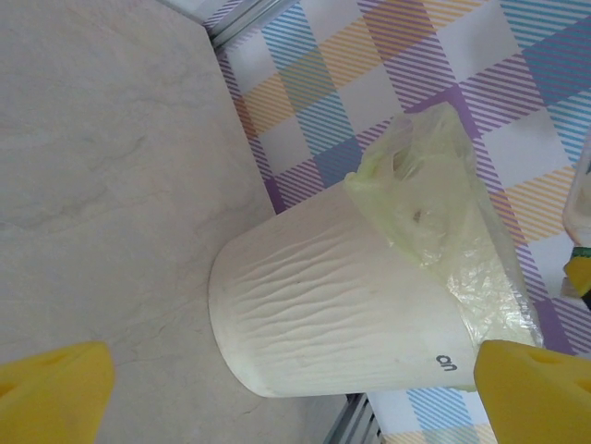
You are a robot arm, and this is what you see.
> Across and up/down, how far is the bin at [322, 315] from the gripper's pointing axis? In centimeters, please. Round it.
Right by 3 centimeters / down by 14 centimeters.
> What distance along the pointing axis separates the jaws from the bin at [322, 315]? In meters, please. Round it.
Approx. 0.19 meters.
